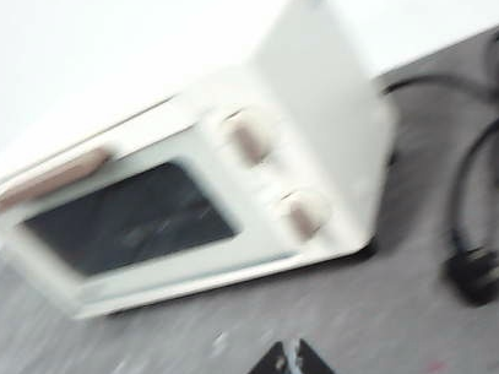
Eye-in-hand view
the cream-white Toshiba oven camera depth	42cm
